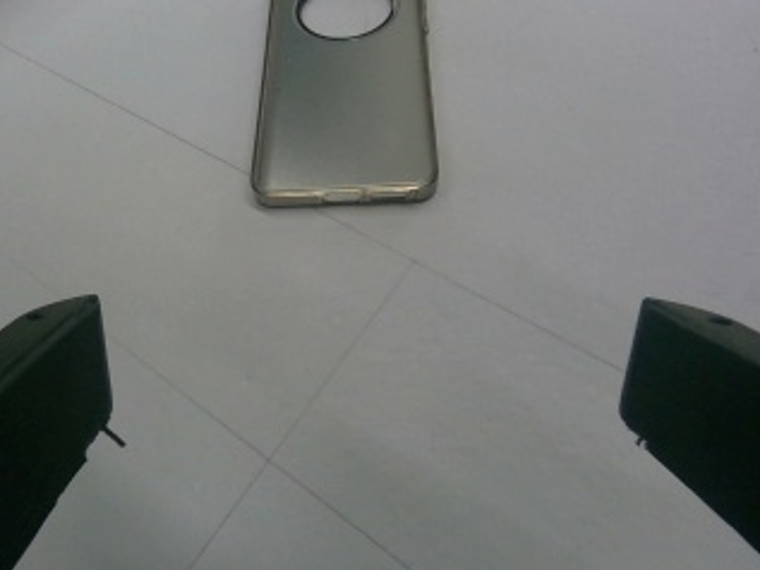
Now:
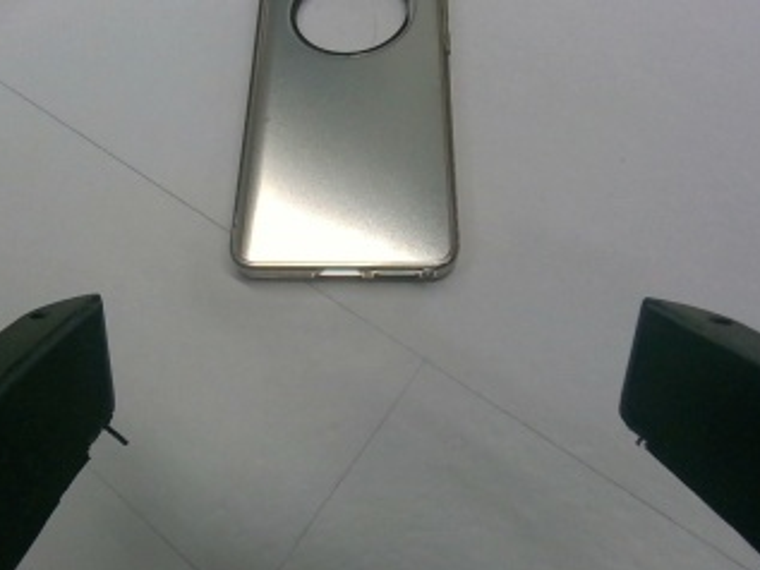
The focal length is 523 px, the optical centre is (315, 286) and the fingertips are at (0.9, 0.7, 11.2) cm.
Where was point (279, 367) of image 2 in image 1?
[292, 272]
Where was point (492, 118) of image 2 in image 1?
[464, 80]
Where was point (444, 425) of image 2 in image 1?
[431, 309]
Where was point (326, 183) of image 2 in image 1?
[328, 133]
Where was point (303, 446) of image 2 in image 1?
[313, 330]
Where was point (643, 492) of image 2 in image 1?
[598, 351]
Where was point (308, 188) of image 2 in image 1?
[312, 137]
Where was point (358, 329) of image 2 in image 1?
[357, 239]
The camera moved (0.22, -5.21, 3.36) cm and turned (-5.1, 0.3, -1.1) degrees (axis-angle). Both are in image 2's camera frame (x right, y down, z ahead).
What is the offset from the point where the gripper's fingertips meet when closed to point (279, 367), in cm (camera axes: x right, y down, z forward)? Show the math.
Same point in image 1: (292, 272)
Lens distortion: small
With the camera's turn undone = (292, 272) rotated by (5.1, -0.3, 1.1) degrees = (290, 225)
Disparity in y = 225 - 367 = -142 px
Pixels from centre = 225 - 286 = -61 px
Depth = (focal length * move down - pixels from centre * move ahead) / disparity = (523 * (-5.21) - (-61) * 3.36) / (-142) = (-2724.83 - (-204.96)) / (-142) = -2519.87 / (-142) = 17.7 cm
Right of the camera = (x - centre x) * depth / focal length = (279 - 315) * 17.7 / 523 = -1.2 cm
Down from the camera = (y - centre y) * depth / focal length = (367 - 286) * 17.7 / 523 = 2.7 cm
Offset = (right, down, depth) - fingertips = (-1.2, 2.7, 17.7) - (0.9, 0.7, 11.2) = (-2.1, 2.0, 6.5) cm
Between the fingers? no
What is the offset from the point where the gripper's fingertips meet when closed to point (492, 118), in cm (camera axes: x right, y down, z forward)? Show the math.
Same point in image 1: (464, 80)
Lens distortion: small
With the camera's turn undone = (464, 80) rotated by (5.1, -0.3, 1.1) degrees = (472, 28)
Disparity in y = 28 - 118 = -90 px
Pixels from centre = 28 - 286 = -258 px
Depth = (focal length * move down - pixels from centre * move ahead) / disparity = (523 * (-5.21) - (-258) * 3.36) / (-90) = (-2724.83 - (-866.88)) / (-90) = -1857.95 / (-90) = 20.6 cm
Right of the camera = (x - centre x) * depth / focal length = (492 - 315) * 20.6 / 523 = 7.0 cm
Down from the camera = (y - centre y) * depth / focal length = (118 - 286) * 20.6 / 523 = -6.6 cm
Offset = (right, down, depth) - fingertips = (7.0, -6.6, 20.6) - (0.9, 0.7, 11.2) = (6.1, -7.3, 9.4) cm
Between the fingers? no
